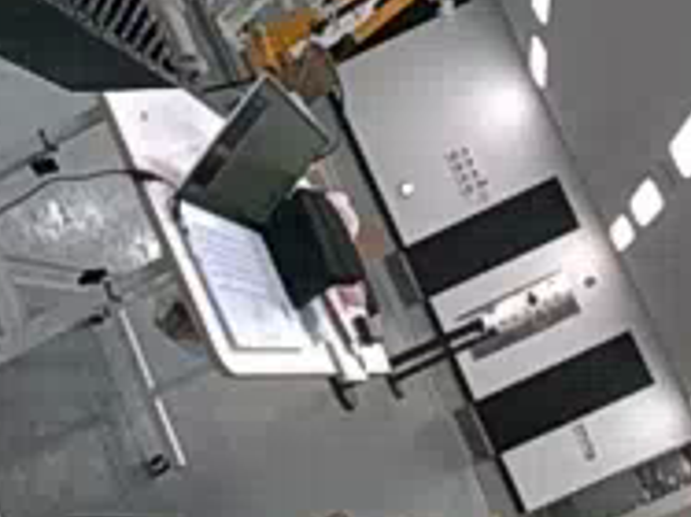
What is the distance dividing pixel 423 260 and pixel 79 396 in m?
7.190

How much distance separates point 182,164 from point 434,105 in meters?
7.869

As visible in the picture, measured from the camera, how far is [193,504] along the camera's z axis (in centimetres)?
246.6

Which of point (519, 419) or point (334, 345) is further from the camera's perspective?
point (519, 419)

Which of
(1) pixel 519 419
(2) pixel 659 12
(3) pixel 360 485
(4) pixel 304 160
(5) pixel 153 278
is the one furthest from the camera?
(1) pixel 519 419

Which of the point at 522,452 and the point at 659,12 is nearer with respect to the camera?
the point at 659,12

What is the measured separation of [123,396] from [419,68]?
284.57 inches

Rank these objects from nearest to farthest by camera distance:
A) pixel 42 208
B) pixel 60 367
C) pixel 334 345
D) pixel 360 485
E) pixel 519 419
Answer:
pixel 334 345, pixel 60 367, pixel 42 208, pixel 360 485, pixel 519 419

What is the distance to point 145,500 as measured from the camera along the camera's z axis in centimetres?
222.3

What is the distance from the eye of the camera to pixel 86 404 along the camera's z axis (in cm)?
218.6

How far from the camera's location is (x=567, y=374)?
9.257 m

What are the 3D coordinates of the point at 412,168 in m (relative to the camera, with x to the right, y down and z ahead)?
(0.770, -1.007, 9.039)

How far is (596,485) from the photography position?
30.359ft

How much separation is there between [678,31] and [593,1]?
1.553 m

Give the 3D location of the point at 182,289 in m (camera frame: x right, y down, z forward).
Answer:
(-0.216, 0.045, 1.144)

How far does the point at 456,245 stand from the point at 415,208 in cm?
63.2

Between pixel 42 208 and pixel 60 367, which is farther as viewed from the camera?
pixel 42 208

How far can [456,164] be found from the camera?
8986mm

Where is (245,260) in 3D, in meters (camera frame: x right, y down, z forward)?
(-0.163, 0.005, 1.410)

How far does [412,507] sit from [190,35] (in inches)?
125.28

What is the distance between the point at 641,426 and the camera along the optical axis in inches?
362.17

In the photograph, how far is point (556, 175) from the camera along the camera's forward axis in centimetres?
888.7

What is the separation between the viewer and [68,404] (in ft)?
6.950
